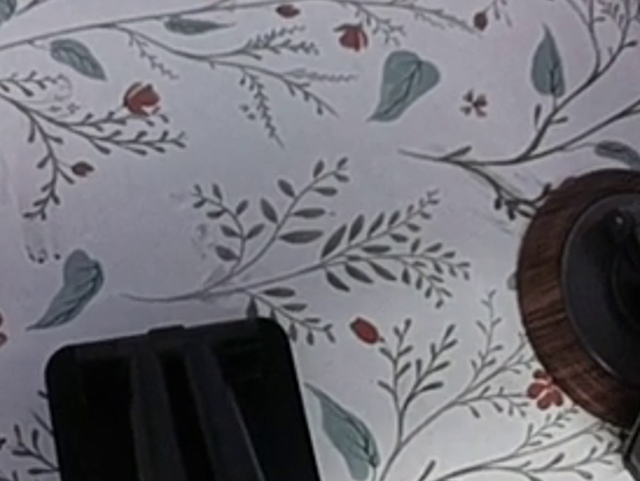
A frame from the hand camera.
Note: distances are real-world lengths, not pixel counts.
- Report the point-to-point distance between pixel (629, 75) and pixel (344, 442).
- As the crow flies, pixel (629, 75) to pixel (344, 442) is 18.4 cm.
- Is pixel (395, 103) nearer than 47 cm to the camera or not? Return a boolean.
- True
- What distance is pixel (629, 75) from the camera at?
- Pixel (629, 75) appears at a camera distance of 29.7 cm.
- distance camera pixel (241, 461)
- In camera coordinates, pixel (241, 461) has a depth of 15.9 cm.
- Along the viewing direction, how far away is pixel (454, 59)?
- The distance between the lens and pixel (454, 59) is 28.0 cm.
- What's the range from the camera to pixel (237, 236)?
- Seen from the camera, pixel (237, 236) lies at a depth of 24.1 cm.
